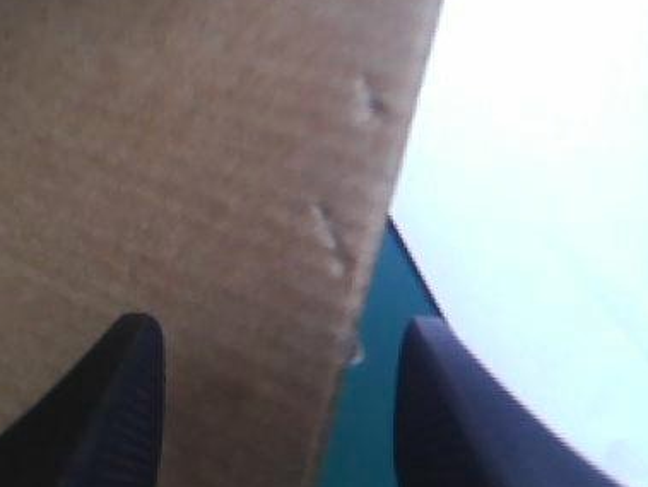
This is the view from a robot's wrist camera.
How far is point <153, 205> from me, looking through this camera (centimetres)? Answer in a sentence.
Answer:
From the viewpoint of this photo, point <153, 205> is 13.9 centimetres away.
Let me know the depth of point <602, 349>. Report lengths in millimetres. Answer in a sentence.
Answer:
The estimated depth of point <602, 349> from the camera is 339 millimetres.
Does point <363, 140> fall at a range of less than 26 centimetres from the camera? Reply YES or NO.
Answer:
YES.
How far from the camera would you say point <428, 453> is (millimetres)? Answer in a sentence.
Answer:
Looking through the camera, point <428, 453> is about 106 millimetres away.
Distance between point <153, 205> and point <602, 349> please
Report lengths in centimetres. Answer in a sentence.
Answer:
The 3D distance between point <153, 205> and point <602, 349> comes to 24.5 centimetres.
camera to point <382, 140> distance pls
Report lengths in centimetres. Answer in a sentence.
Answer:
From the lens, point <382, 140> is about 11.5 centimetres away.
